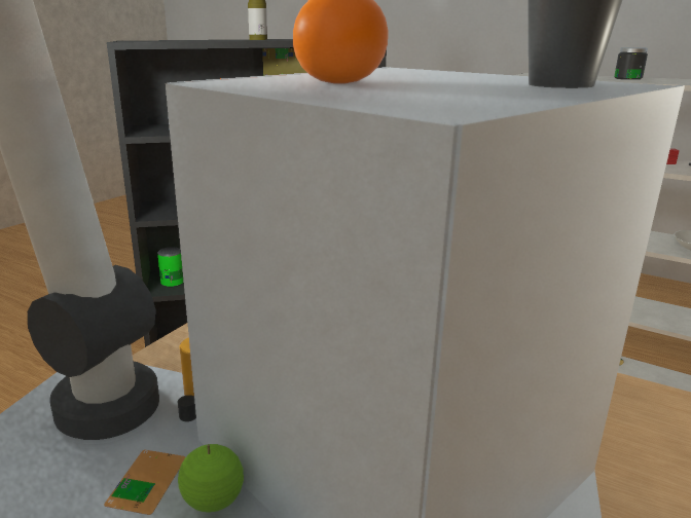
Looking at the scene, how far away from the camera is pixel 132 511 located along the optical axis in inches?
22.19

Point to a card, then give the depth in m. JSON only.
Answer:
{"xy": [145, 482], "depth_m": 0.600}

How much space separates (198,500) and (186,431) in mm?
151

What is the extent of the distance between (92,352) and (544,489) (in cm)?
48.1

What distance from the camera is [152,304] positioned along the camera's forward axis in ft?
2.25

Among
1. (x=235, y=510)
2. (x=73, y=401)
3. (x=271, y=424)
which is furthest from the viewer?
(x=73, y=401)

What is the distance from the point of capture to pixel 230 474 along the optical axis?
0.55 metres

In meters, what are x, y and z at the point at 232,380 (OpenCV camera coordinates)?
(-0.112, 0.121, 0.562)

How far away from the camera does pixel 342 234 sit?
38.7 centimetres

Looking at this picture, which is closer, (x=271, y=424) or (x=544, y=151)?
(x=544, y=151)

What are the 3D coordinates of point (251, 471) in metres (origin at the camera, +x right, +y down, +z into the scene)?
(-0.097, 0.217, 0.582)

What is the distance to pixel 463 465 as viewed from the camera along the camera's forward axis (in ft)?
1.38

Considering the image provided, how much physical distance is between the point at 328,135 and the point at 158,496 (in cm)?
42.9

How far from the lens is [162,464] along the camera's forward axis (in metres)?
0.63

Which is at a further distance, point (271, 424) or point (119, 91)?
point (119, 91)

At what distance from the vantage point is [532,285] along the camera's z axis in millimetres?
411

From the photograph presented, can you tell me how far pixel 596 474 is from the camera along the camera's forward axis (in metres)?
0.65

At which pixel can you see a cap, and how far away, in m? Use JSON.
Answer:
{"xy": [186, 408], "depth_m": 0.689}

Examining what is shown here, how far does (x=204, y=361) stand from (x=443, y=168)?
1.268 ft
